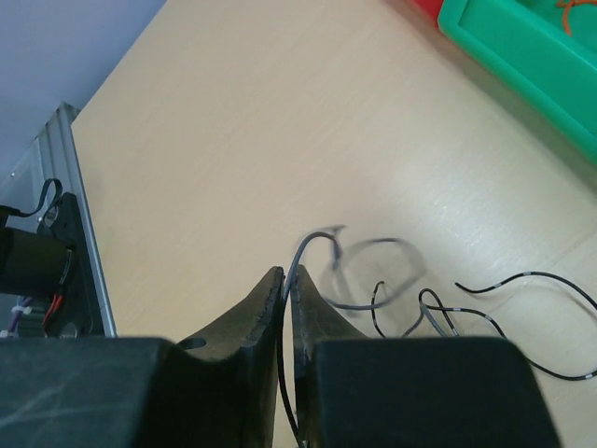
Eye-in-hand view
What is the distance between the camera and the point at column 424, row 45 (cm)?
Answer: Approximately 23.5 cm
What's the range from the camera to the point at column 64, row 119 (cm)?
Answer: Approximately 52.5 cm
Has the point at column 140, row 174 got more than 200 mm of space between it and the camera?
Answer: Yep
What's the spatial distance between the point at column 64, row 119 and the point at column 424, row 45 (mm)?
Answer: Approximately 510 mm
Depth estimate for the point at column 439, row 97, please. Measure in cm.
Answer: Approximately 21.9 cm
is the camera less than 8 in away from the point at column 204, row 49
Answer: Nope
